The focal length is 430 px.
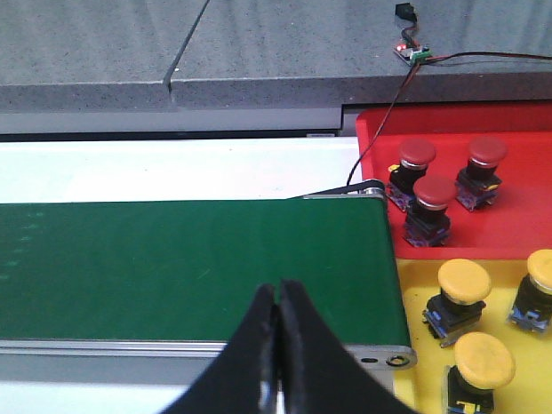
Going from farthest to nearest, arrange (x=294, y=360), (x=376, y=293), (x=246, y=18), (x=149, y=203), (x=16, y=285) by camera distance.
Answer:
(x=246, y=18) → (x=149, y=203) → (x=16, y=285) → (x=376, y=293) → (x=294, y=360)

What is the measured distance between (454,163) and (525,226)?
0.374 feet

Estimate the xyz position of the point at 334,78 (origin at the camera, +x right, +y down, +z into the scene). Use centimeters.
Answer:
(7.1, -15.6, 52.4)

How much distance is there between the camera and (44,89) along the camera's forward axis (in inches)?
22.37

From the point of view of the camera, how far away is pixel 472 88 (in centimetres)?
51.6

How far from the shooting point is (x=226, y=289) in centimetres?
35.1

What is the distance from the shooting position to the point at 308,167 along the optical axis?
0.56 meters

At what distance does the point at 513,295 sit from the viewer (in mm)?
397

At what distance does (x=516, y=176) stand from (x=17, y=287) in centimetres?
52.4

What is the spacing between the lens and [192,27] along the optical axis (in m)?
0.66

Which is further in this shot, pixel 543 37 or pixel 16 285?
pixel 543 37

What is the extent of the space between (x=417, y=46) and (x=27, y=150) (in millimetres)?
551

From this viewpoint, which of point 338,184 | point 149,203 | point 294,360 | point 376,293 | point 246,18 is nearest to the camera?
point 294,360

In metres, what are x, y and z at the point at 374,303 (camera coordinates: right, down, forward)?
(0.075, 0.073, 0.330)

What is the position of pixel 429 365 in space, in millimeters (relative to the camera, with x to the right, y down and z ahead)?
(126, 130, 361)

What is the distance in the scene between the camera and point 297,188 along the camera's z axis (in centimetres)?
52.8

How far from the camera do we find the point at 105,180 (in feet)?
1.87

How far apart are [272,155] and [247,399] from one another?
0.52 meters

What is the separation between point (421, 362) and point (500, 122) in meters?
0.35

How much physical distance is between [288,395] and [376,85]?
1.593ft

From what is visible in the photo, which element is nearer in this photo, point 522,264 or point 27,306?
point 27,306

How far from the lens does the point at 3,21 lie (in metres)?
0.73
